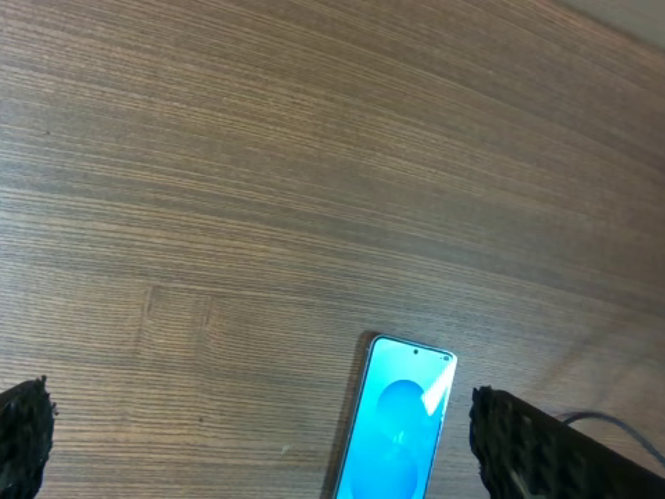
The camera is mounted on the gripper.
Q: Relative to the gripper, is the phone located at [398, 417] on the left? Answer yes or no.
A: no
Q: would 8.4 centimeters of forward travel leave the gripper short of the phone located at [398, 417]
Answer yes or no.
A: yes
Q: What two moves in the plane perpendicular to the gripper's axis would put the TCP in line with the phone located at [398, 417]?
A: right: 8.9 centimeters; down: 16.9 centimeters
